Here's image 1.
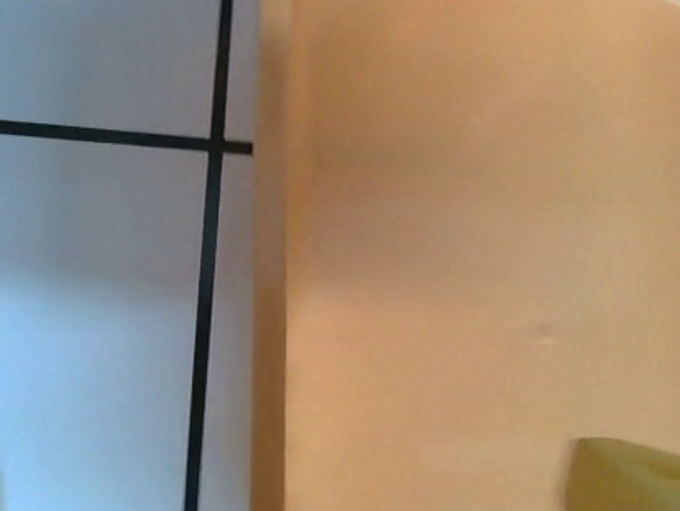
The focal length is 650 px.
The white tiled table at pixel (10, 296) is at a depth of 156 millimetres.
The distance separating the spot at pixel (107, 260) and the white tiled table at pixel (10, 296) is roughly 26 millimetres.
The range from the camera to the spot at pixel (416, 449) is 171 millimetres.
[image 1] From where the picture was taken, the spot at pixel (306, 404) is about 165 millimetres away.
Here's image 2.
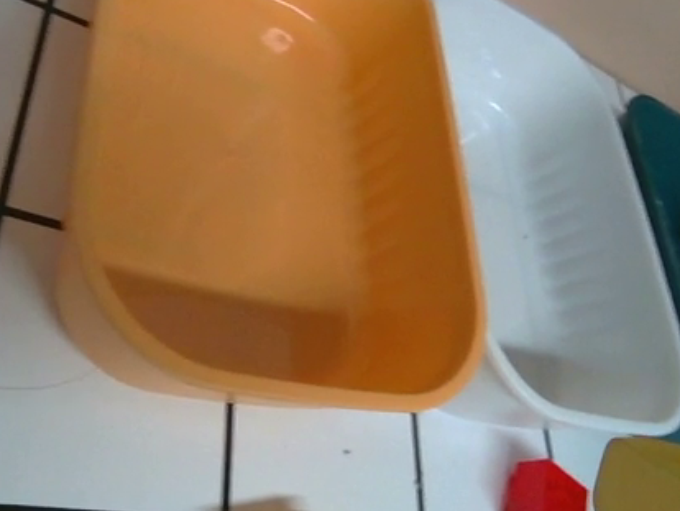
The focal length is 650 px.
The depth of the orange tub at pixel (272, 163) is 309 millimetres.
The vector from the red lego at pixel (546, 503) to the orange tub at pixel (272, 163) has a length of 205 millimetres.
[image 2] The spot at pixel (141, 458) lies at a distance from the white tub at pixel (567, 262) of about 299 millimetres.
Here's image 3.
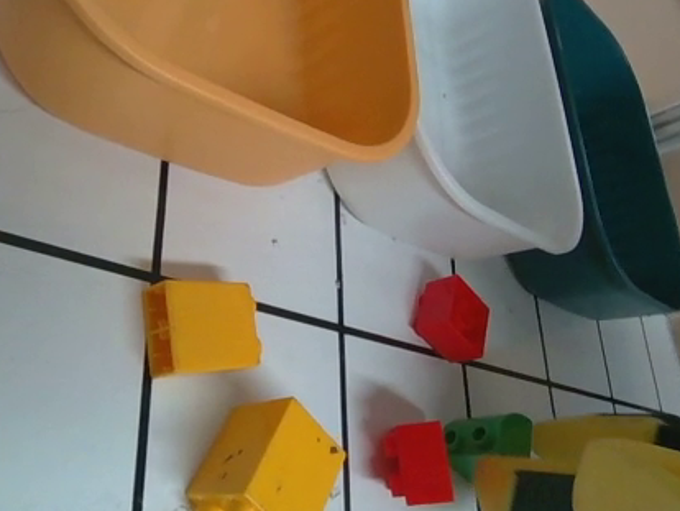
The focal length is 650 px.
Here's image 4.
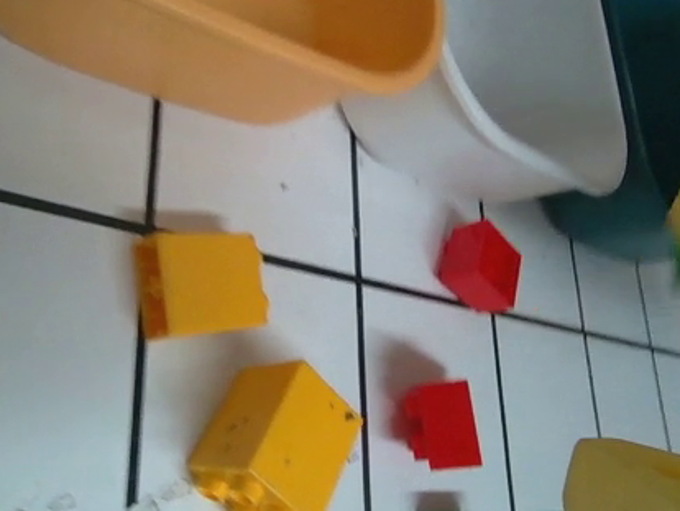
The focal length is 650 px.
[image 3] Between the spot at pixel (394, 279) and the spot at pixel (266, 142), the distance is 146 millimetres.
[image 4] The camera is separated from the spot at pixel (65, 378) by 176 millimetres.
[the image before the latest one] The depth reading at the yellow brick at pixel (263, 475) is 205 millimetres.
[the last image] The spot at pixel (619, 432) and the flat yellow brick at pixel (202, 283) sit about 318 millimetres from each other.
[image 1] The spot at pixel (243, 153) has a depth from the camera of 175 millimetres.
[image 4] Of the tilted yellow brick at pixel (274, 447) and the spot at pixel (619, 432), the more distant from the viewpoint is the spot at pixel (619, 432).
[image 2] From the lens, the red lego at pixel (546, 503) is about 318 millimetres away.
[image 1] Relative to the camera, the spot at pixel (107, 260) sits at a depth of 163 millimetres.
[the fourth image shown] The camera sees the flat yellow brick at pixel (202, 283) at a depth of 199 millimetres.
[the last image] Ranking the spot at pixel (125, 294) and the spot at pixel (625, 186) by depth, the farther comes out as the spot at pixel (625, 186).
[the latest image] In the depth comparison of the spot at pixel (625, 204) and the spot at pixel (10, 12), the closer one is the spot at pixel (10, 12).
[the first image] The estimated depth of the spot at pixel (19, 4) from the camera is 167 millimetres.
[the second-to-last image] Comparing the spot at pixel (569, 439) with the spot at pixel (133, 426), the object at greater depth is the spot at pixel (569, 439).
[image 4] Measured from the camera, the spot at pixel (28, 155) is 181 millimetres away.
